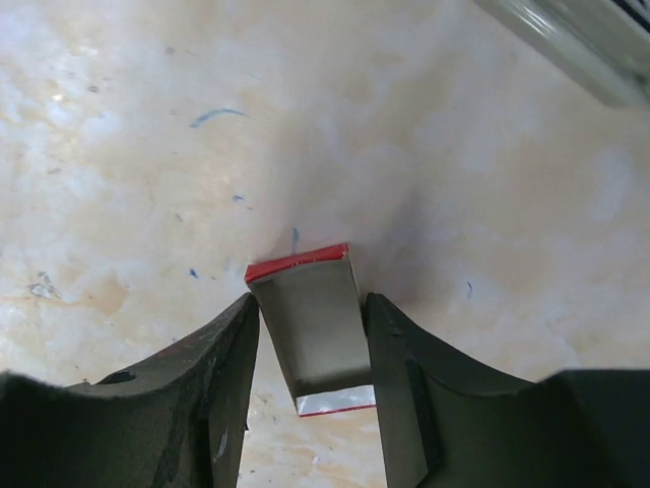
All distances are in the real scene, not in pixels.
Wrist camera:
Question: I'd like to know the distance between point 278,459 and point 484,108.
Answer: 0.171 m

Question: What margin of depth does point 278,459 have over point 463,215?
Answer: 0.049 m

Question: distance from camera to point 428,423?
Answer: 0.069 m

Question: Work out how far point 567,109 is from the camera's viewpoint.
Answer: 0.123 m

Question: What's the range from the camera to point 220,250?
Answer: 0.146 m

